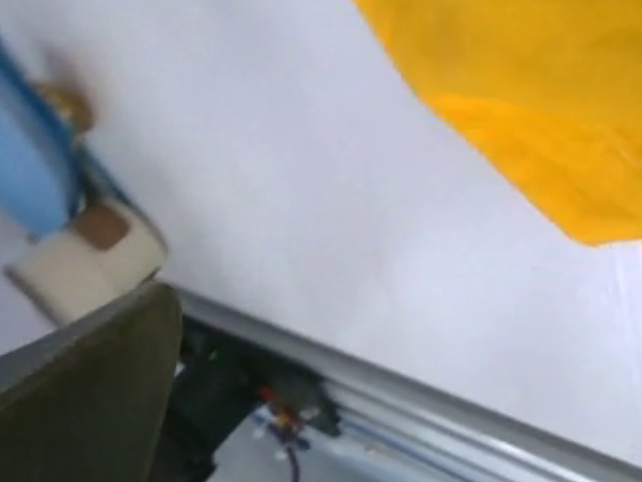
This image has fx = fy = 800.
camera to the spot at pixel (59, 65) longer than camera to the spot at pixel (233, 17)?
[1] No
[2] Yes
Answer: 2
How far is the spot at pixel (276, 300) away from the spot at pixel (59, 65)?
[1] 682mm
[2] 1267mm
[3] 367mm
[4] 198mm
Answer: 4
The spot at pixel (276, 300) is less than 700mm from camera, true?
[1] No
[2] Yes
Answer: 2
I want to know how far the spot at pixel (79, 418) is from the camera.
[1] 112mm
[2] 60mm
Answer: 1
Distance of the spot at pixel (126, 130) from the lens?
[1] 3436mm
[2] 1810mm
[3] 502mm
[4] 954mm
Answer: 3
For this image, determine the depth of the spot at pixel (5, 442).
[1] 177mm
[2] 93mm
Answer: 2
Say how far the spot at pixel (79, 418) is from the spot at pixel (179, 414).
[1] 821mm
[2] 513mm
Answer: 2
